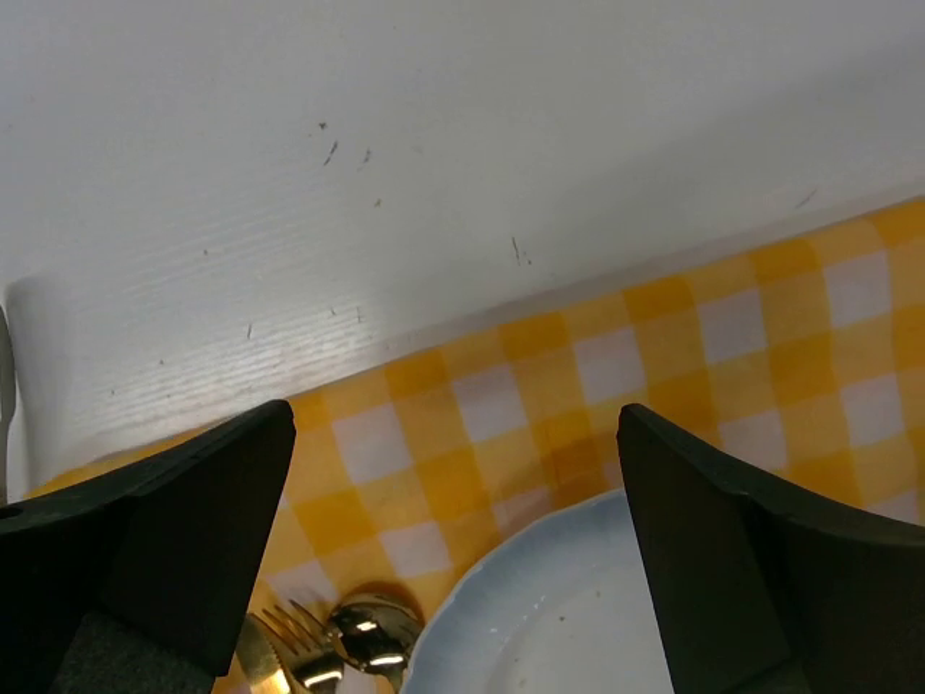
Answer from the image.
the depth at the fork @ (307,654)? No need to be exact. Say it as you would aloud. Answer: Two hundred thirty-four millimetres
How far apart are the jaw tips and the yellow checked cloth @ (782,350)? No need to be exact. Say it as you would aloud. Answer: One hundred forty-eight millimetres
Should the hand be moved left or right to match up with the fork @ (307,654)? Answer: Left
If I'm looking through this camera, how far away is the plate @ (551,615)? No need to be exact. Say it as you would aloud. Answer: Two hundred thirty-three millimetres
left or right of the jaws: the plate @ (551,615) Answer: Right
